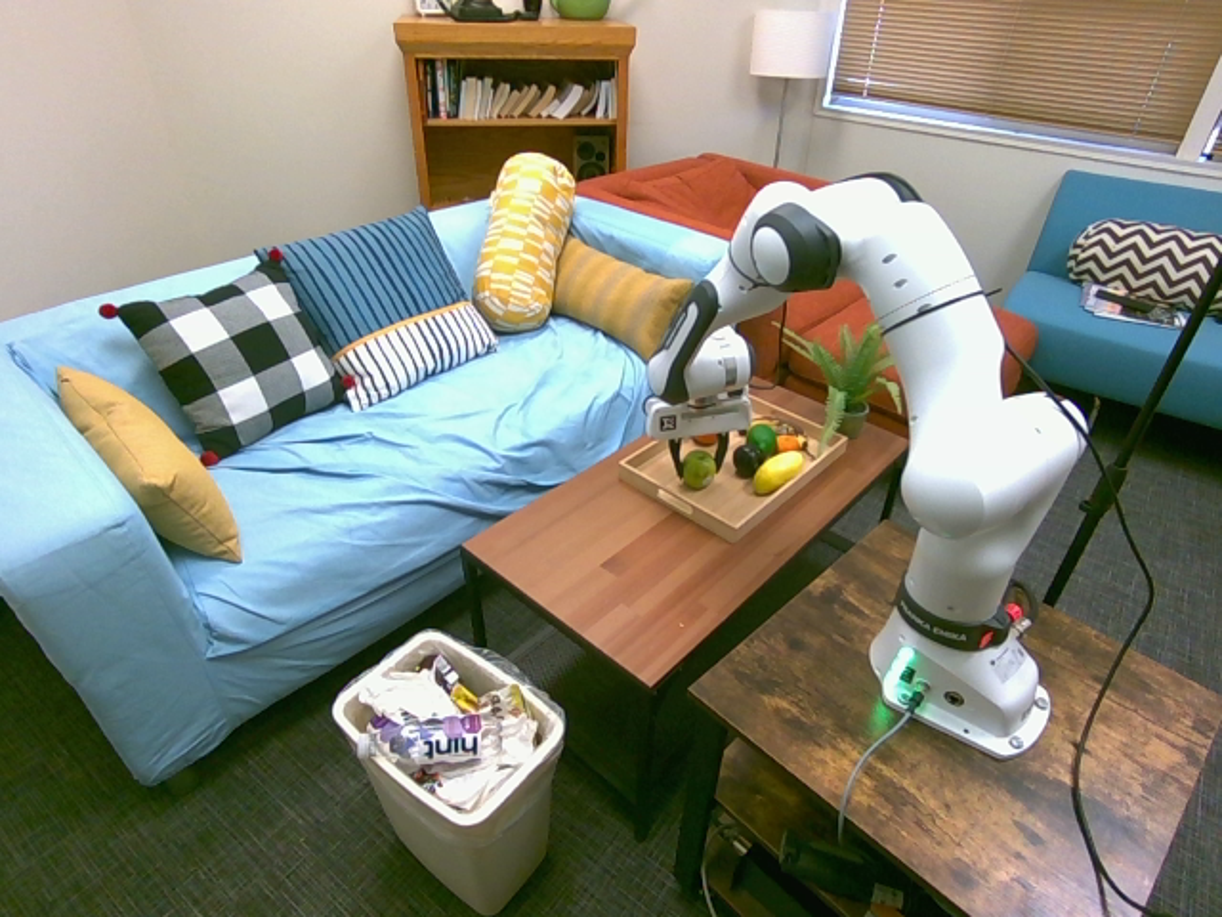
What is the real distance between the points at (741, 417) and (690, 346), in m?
0.314
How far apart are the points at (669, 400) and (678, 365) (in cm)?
7.2
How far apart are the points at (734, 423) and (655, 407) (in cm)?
15.5
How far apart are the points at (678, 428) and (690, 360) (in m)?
0.267
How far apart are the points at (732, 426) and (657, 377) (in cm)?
25.8
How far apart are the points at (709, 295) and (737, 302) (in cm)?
4.3
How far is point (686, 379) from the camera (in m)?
1.198
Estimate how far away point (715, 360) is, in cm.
122.4
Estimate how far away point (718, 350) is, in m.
1.231
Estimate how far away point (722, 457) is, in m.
1.465
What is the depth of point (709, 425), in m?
1.415
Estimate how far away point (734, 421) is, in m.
1.418
